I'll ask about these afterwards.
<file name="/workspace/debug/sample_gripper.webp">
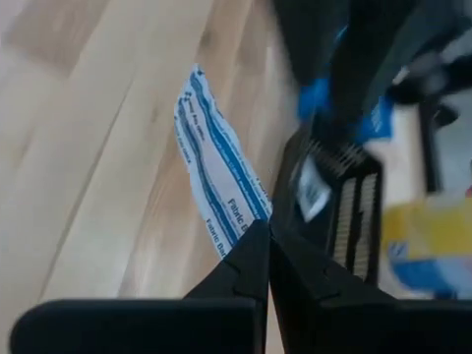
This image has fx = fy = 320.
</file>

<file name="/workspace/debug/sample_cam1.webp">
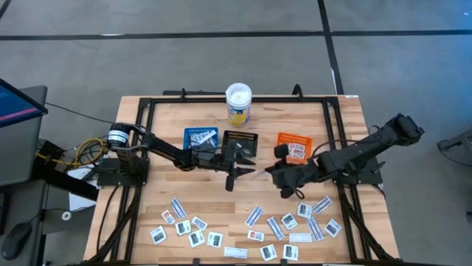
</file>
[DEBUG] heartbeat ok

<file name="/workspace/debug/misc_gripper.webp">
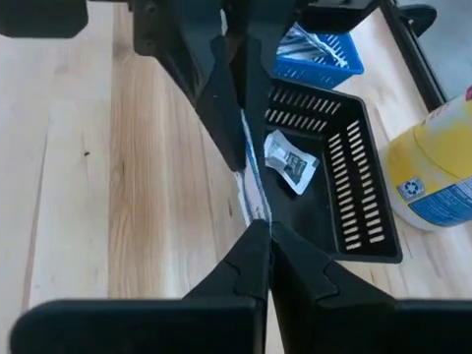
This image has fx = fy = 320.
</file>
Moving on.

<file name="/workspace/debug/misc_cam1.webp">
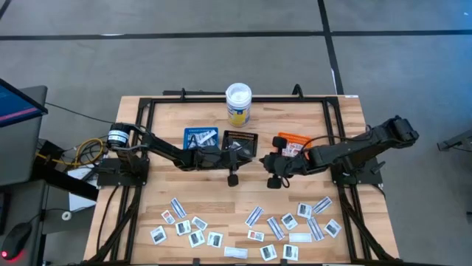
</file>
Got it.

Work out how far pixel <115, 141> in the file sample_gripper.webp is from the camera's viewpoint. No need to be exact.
245 mm

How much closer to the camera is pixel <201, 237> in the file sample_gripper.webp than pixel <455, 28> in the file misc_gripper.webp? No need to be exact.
2519 mm

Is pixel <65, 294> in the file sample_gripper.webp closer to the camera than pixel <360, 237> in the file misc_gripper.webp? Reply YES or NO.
YES

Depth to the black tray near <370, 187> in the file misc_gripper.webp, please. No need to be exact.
269 mm

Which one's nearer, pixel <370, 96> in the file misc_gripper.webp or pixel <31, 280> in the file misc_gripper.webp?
pixel <31, 280> in the file misc_gripper.webp

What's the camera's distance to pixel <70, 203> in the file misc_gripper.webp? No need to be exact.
221 mm

